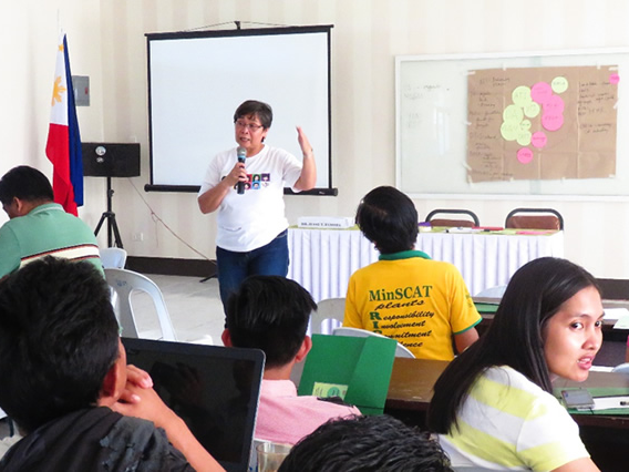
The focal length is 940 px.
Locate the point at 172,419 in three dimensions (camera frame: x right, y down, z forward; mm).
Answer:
(-215, 277, 1408)

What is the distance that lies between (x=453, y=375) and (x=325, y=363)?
0.53 m

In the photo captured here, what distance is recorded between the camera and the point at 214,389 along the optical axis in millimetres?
1645

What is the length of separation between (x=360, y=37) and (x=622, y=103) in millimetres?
2061

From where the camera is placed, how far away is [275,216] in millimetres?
4840

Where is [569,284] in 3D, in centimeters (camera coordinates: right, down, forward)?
(47, 9, 174)

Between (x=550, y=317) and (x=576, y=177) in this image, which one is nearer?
(x=550, y=317)

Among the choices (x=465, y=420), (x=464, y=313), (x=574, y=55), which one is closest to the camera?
(x=465, y=420)

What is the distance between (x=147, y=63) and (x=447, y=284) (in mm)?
5485

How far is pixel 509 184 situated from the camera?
706 centimetres

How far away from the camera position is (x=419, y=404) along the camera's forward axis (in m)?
2.17

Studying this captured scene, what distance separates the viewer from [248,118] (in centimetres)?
472

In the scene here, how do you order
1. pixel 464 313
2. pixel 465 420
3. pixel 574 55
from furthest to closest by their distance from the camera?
pixel 574 55
pixel 464 313
pixel 465 420

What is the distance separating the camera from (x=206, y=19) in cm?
796

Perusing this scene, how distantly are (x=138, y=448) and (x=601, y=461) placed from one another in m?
1.64

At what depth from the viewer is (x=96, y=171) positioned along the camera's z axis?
794cm

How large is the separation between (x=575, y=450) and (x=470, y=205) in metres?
5.71

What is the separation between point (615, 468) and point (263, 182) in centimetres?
274

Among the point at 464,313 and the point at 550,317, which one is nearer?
the point at 550,317

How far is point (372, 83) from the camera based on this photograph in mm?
7399

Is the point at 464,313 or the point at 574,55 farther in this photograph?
the point at 574,55

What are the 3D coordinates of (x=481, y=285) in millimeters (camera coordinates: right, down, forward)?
(926, 274, 5225)

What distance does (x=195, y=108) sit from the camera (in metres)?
7.78
